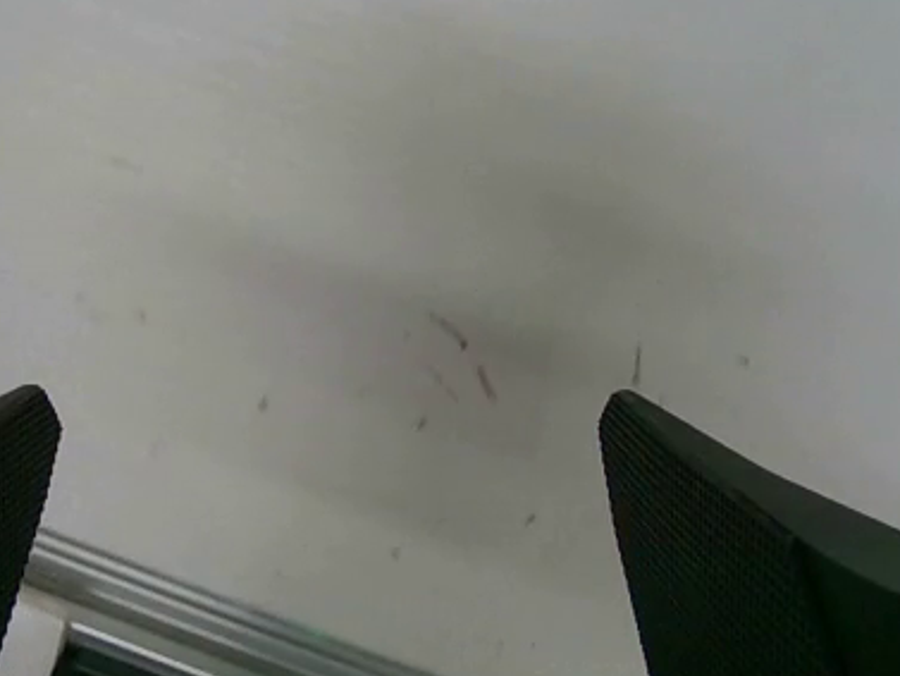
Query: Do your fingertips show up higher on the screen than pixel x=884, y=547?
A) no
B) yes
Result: B)
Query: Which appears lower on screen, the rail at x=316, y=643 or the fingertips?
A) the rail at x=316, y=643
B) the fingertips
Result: A)
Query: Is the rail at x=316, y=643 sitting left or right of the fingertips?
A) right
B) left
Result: B)
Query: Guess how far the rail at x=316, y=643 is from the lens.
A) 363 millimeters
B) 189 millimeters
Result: A)
